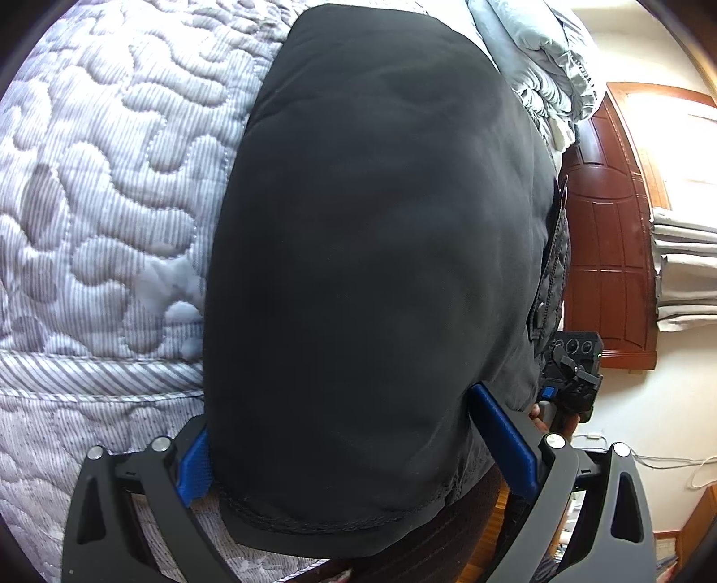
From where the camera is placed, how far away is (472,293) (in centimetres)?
7.7

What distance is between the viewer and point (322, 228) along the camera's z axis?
0.209ft

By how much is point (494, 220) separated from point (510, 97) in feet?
0.26

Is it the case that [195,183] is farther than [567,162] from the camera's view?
No

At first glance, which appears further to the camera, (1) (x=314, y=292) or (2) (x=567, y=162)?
(2) (x=567, y=162)

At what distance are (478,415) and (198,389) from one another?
0.360 feet

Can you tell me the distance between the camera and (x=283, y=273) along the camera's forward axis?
64 millimetres

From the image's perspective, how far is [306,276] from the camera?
0.210 ft

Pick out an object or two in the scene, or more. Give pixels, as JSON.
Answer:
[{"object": "dark wooden panel", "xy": [604, 233]}, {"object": "folded pale-grey duvet", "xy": [537, 58]}, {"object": "quilted grey bedspread", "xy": [98, 189]}]

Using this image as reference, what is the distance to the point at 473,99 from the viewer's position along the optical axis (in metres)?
0.07

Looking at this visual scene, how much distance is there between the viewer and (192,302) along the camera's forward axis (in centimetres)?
8.7

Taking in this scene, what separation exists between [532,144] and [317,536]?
19.7 centimetres

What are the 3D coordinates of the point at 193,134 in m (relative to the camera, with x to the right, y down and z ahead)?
(-0.064, -0.066, 0.078)

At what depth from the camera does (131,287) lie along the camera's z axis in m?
0.07

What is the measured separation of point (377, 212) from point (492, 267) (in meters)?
0.04

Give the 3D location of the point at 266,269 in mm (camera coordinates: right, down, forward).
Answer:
(-22, -9, 65)

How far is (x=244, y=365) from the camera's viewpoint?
6.6 cm
